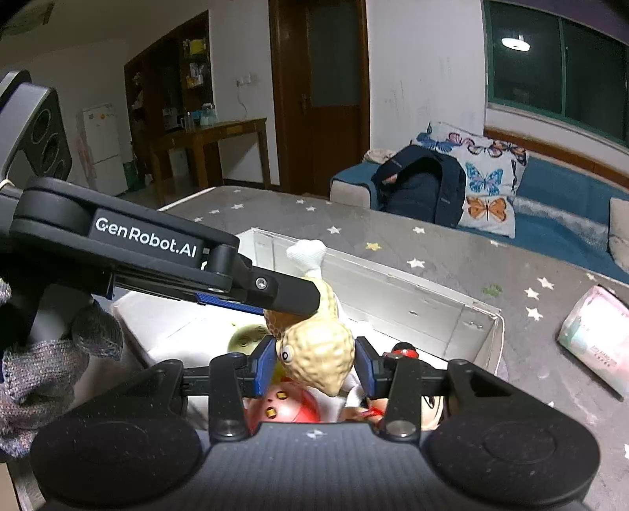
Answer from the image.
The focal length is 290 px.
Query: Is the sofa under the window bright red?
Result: No, the sofa under the window is blue.
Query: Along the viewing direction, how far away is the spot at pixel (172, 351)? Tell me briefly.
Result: Depth: 0.261 meters.
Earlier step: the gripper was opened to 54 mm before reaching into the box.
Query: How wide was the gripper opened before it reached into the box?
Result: The gripper was opened to 54 mm.
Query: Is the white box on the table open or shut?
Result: Open
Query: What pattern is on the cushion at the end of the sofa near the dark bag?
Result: It has colourful butterflies printed on a white background.
